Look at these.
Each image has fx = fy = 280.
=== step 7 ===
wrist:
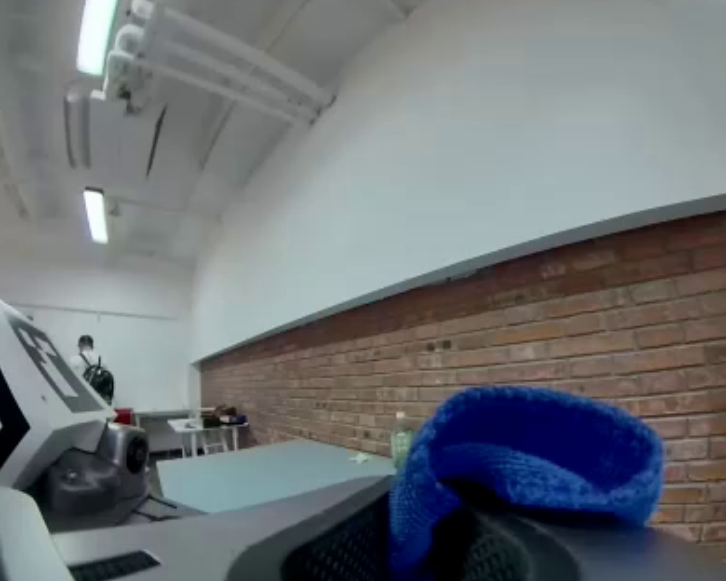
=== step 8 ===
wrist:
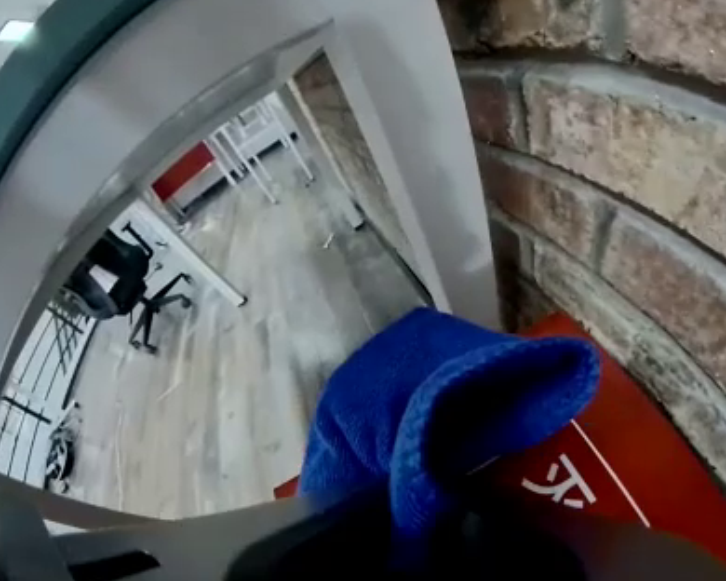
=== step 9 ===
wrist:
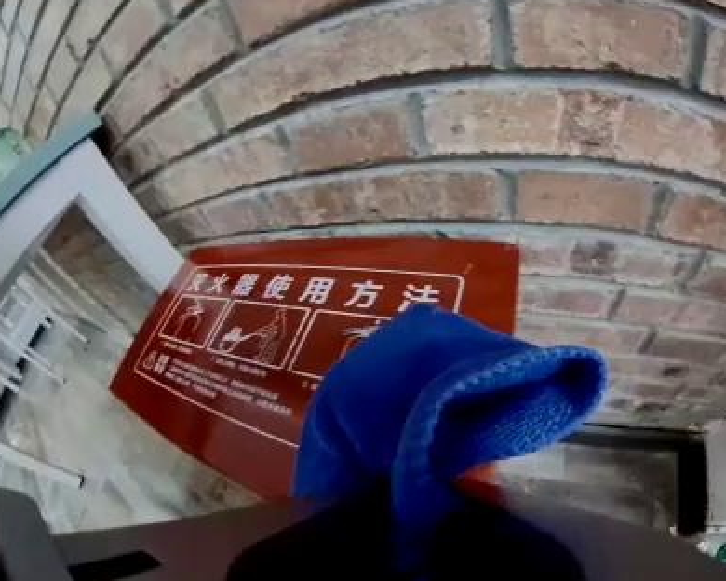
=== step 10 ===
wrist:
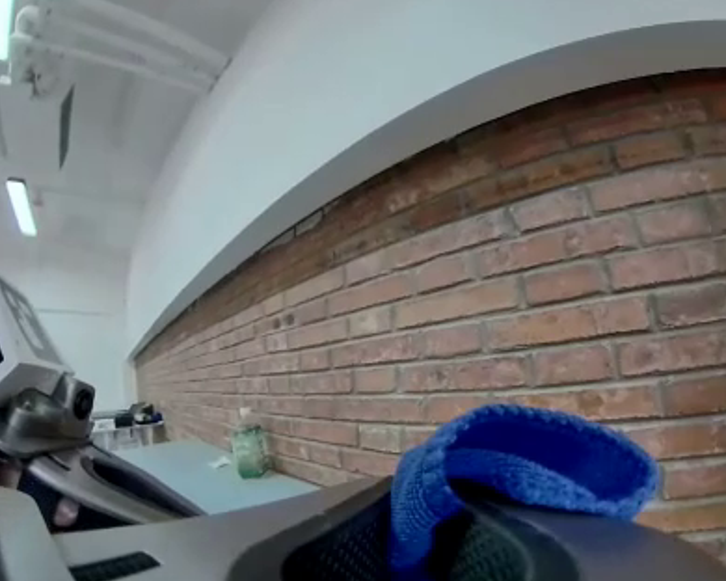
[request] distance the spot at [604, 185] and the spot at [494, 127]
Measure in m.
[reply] ~0.22 m.
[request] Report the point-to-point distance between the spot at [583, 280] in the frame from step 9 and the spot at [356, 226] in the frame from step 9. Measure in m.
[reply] ~0.23 m.
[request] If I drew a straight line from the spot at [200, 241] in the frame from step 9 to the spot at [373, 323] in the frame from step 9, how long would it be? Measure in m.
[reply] ~0.36 m.
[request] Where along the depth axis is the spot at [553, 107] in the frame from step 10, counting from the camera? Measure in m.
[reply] ~0.38 m.
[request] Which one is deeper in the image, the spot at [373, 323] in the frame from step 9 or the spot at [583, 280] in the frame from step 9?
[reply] The spot at [583, 280] in the frame from step 9.
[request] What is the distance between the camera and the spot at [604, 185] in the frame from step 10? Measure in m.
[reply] ~0.32 m.
